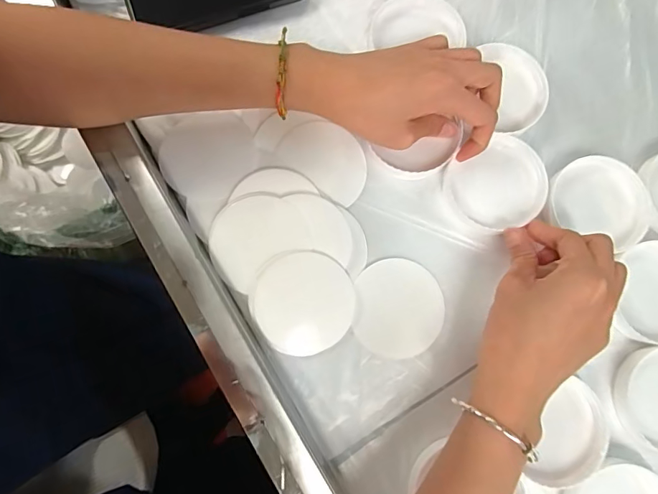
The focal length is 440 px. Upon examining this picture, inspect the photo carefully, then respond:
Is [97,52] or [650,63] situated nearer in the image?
[97,52]

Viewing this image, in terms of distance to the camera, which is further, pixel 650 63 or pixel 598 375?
pixel 650 63

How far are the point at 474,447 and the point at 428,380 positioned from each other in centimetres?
7.3

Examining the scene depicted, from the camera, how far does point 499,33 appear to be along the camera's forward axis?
1.252 ft

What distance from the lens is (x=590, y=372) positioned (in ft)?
1.118

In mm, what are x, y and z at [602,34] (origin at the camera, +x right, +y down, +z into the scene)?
(239, -185, 382)

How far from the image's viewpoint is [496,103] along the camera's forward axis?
1.125 ft

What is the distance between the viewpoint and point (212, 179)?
33.9cm

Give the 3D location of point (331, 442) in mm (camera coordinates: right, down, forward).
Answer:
(2, 139, 315)

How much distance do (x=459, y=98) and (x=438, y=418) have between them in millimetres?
231

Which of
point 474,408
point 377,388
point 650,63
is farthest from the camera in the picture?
point 650,63

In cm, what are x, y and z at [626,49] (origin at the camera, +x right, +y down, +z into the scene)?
(25.8, -17.1, 38.0)

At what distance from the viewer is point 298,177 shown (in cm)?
33.7

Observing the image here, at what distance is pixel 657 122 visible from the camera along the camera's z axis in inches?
14.60

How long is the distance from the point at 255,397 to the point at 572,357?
202mm

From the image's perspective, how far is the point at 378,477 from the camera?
31.3 cm

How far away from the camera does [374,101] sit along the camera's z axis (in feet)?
0.985

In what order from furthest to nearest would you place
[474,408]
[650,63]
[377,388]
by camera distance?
[650,63]
[377,388]
[474,408]

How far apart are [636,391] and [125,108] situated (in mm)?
418

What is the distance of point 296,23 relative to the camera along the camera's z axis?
0.378 m

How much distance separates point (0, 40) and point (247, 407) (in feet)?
0.840

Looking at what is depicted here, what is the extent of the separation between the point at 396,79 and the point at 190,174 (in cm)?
16.8

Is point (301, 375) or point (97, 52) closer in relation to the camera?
point (97, 52)
